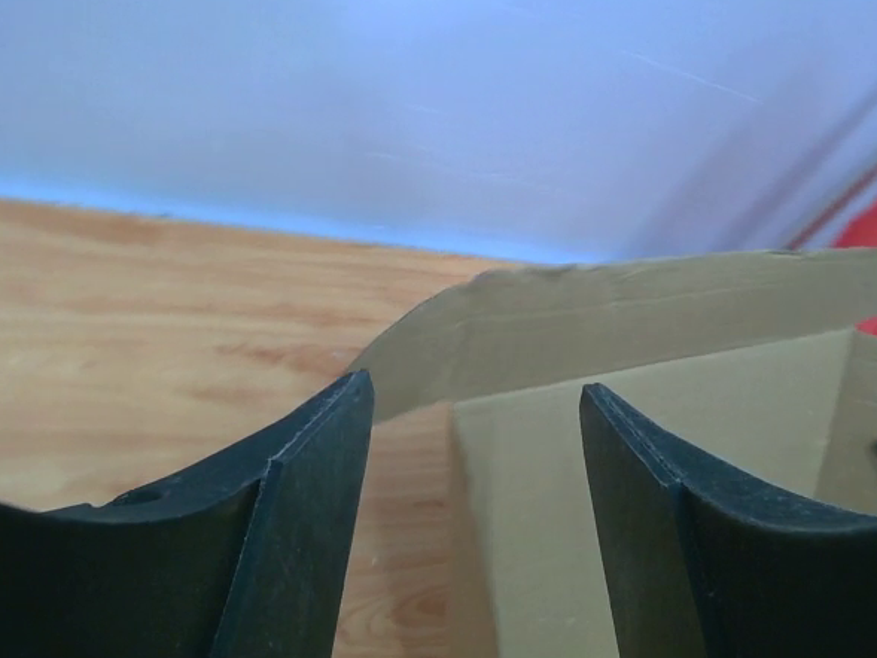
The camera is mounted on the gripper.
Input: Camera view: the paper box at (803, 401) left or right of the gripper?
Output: Right
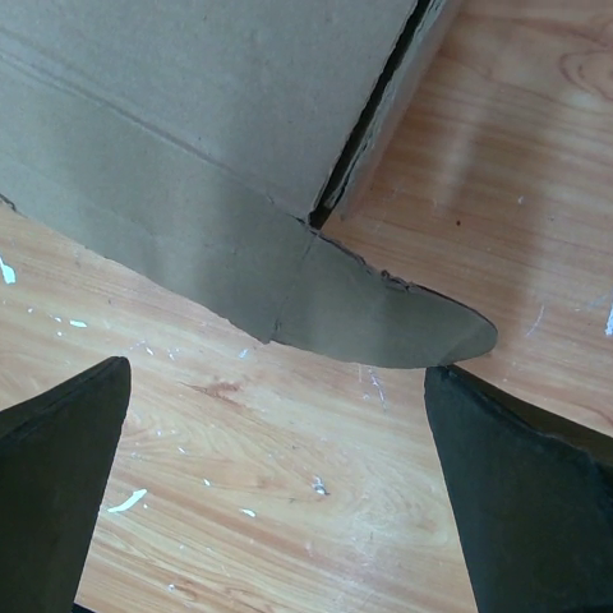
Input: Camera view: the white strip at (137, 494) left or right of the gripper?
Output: Left
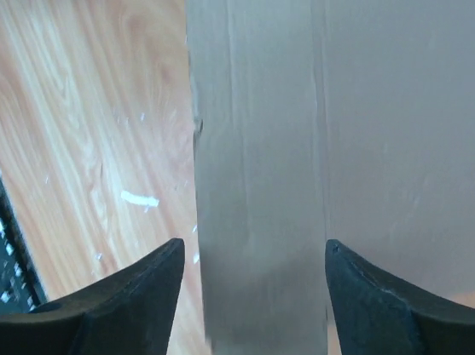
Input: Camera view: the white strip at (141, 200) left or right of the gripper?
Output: Left
